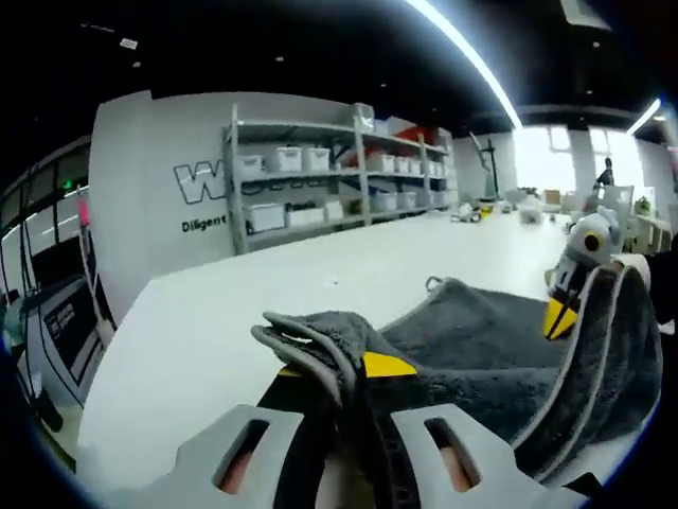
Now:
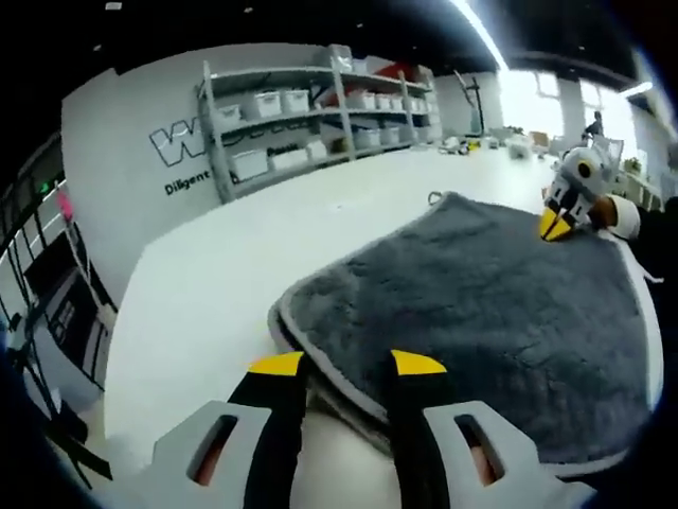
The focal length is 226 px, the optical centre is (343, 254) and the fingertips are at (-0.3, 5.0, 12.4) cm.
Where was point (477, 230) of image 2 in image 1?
[471, 332]
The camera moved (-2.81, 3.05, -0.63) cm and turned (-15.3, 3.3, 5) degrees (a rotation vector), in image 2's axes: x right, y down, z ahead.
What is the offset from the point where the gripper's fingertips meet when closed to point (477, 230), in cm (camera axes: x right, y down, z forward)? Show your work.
Match in image 1: (471, 332)
Lens distortion: noticeable, but triangulation still works here
Without the rotation = (471, 332) rotated by (15.3, -3.3, -5) degrees = (452, 258)
Shift in y = 258 - 230 = 28 px
Pixels from centre = 258 - 254 = 4 px
Depth = (focal length * move down - pixels from centre * move ahead) / shift = (226 * 3.05 - 4 * (-0.63)) / 28 = (689.3 - (-2.52)) / 28 = 691.82 / 28 = 24.7 cm
Right of the camera ≈ 16.9 cm
Down from the camera ≈ -3.0 cm
Offset = (right, down, depth) - fingertips = (16.9, -3.0, 24.7) - (-0.3, 5.0, 12.4) = (17.2, -8.0, 12.3) cm
Between the fingers? no
